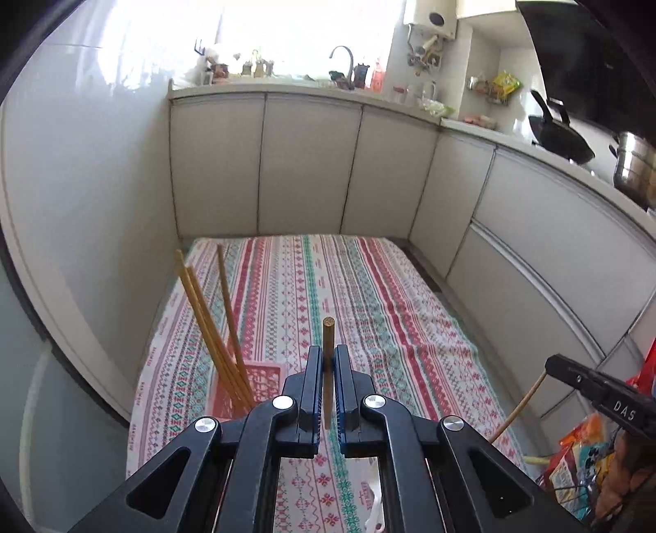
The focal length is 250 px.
How much farther than the spot at pixel [354, 106] is the spot at pixel [270, 231] from the camera (cm)? Roughly is fine. Leave out the unit.
30
What's the z-distance of the spot at pixel [470, 373] from the camera (cm)? Roughly is fine. Leave out the unit.
41
The spot at pixel [275, 231]: how much farther than the spot at pixel [322, 472] (cm)? Roughly is fine. Leave out the unit.
91
What depth does the camera see the spot at pixel [266, 315] at (cm)? Roughly is fine. Leave out the unit.
46
What depth would a depth sensor at the camera report for the spot at pixel [360, 493] (cm)? Roughly is fine. Leave out the unit.
24
